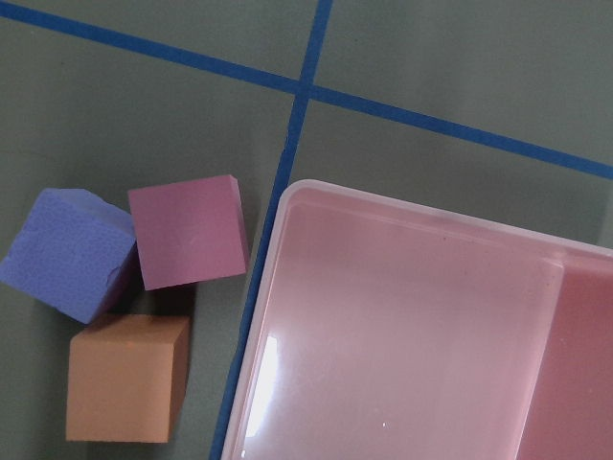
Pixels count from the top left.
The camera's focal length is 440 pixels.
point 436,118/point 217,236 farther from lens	point 436,118
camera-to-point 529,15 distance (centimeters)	32.4
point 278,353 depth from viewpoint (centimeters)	32.3
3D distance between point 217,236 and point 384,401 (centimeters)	18.6
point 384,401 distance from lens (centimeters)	33.4
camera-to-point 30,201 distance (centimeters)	29.9
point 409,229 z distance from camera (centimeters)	32.4
